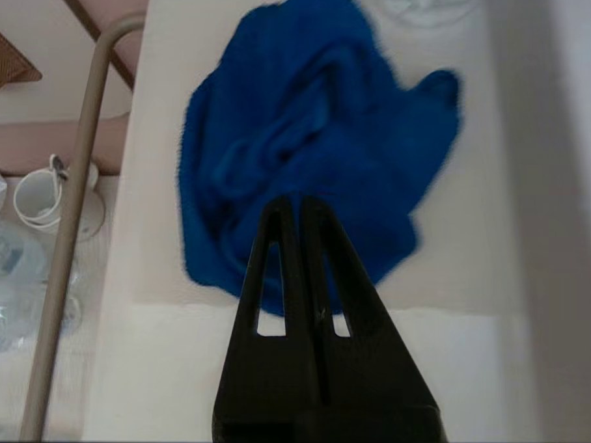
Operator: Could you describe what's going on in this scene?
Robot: A black gripper points at a crumpled blue cloth lying on a pale surface. A beige rail runs along the left side, and beyond it there is a white cup or mug next to some clear, plastic-looking items.
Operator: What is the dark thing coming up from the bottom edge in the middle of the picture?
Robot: A black two-fingered gripper
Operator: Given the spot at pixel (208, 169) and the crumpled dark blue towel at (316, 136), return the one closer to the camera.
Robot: crumpled dark blue towel at (316, 136)
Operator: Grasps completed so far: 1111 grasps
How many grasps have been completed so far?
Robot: 1111 grasps
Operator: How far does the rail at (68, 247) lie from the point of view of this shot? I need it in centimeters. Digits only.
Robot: 27.1
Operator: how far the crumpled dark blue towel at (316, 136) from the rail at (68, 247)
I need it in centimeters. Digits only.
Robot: 19.4
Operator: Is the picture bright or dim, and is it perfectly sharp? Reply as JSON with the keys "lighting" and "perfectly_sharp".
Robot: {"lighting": "dim", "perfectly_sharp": false}
